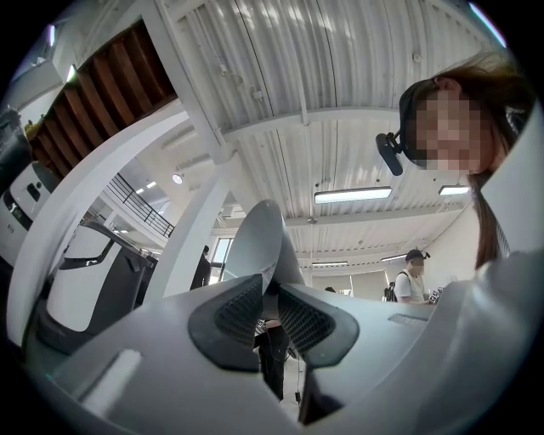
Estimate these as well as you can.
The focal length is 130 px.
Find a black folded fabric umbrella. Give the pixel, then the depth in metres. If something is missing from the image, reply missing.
missing
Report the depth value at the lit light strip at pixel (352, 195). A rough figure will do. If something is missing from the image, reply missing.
Around 1.6 meters.
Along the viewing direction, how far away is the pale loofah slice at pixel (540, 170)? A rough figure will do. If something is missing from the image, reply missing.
missing
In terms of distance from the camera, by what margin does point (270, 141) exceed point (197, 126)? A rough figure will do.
Depth difference is 0.4 meters.
